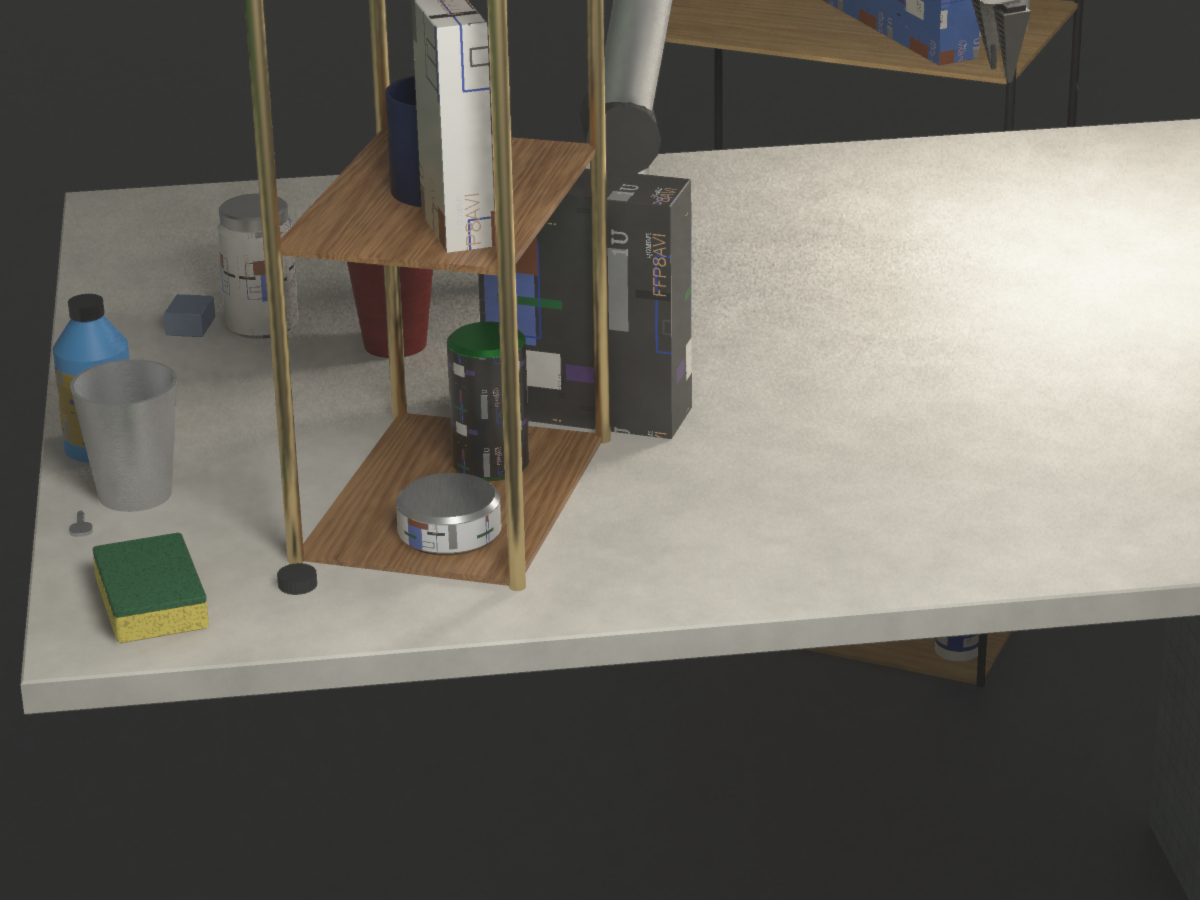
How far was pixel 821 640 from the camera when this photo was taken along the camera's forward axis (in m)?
2.237

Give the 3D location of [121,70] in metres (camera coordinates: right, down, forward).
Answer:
(-1.035, -0.821, 6.198)

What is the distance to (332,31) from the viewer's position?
640.4 centimetres

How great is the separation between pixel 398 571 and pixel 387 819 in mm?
1411

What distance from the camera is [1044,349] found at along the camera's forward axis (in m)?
2.649

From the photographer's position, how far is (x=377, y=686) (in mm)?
3940

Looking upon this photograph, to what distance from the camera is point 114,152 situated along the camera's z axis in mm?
5763

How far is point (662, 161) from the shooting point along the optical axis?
3086 mm

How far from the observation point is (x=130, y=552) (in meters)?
2.276

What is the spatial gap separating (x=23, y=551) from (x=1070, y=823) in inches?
64.59

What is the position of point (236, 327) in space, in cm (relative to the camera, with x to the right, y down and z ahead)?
(-34.2, -11.5, 269.6)

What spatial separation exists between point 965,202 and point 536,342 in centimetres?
66.2

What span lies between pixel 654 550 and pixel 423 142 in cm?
38.5

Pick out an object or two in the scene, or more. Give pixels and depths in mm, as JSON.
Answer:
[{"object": "box", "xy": [454, 123], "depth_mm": 2132}, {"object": "cap", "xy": [297, 579], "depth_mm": 2268}]

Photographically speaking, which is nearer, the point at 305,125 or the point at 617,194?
the point at 617,194

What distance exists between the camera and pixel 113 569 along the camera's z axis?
7.387 feet

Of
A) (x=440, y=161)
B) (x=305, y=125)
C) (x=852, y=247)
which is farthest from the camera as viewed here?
(x=305, y=125)

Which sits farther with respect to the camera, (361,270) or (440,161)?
(361,270)
